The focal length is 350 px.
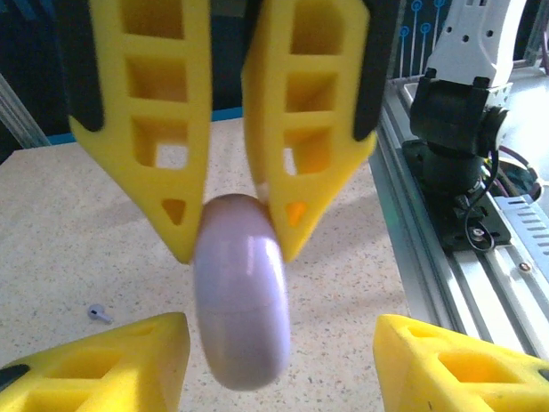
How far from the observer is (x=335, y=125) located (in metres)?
0.073

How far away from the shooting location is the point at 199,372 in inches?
12.64

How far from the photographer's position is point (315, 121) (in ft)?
0.238

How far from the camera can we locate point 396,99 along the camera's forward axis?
0.611 m

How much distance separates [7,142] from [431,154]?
81.0 centimetres

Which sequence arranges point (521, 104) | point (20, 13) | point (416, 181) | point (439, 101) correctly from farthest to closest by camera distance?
point (20, 13)
point (521, 104)
point (416, 181)
point (439, 101)

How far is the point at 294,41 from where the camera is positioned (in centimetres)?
8.0

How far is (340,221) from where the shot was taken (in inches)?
16.78

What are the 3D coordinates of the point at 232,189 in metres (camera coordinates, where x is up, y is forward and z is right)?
(0.023, 0.506, -0.061)

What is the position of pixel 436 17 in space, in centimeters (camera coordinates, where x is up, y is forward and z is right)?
(32.1, 58.2, 27.6)

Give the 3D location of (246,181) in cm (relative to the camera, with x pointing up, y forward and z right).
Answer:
(3.7, 51.6, -4.2)

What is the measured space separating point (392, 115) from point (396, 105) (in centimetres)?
3.3

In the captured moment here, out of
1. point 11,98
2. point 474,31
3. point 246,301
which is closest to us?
point 246,301

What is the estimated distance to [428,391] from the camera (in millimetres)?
61

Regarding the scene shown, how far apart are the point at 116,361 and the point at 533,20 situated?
0.765 meters

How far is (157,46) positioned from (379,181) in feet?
1.463

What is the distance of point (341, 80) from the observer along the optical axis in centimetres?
7.0

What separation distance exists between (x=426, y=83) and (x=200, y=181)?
33.3 cm

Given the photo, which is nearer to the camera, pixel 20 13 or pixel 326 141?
pixel 326 141

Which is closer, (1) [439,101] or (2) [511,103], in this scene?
(1) [439,101]

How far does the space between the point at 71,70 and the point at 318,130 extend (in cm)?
4.9

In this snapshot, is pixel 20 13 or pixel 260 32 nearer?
pixel 260 32

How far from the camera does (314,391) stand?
0.291m
